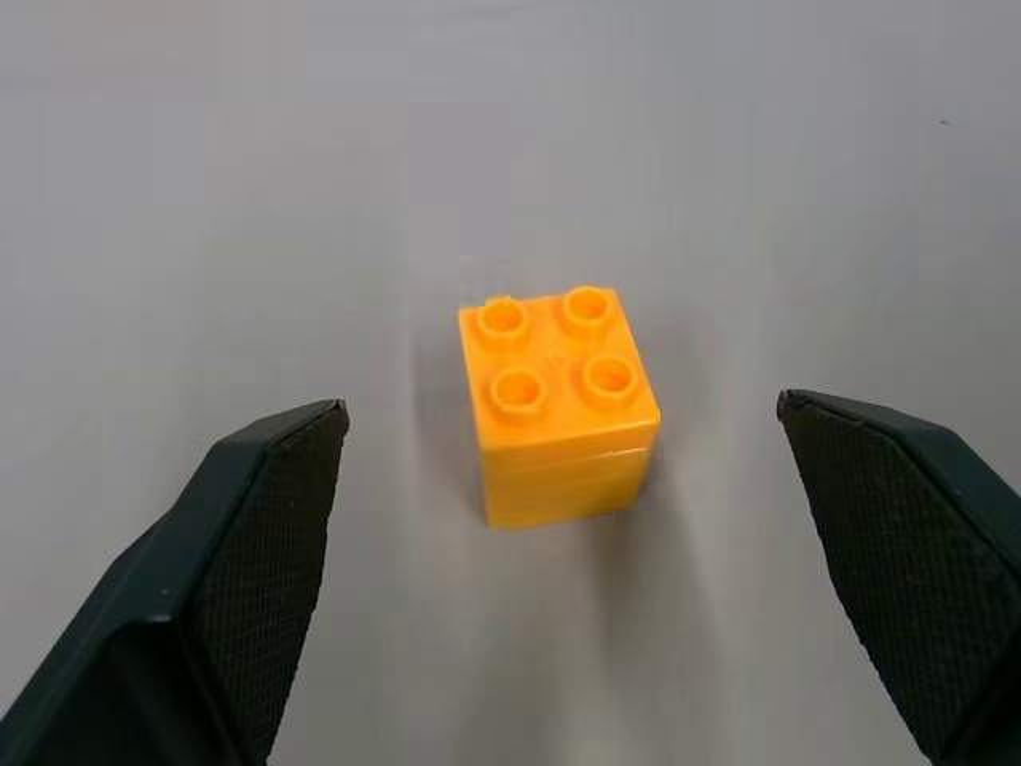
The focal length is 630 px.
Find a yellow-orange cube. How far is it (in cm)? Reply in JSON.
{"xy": [565, 407], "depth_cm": 11.2}
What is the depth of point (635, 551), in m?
0.129
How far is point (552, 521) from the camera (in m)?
0.133
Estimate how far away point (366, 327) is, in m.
0.163
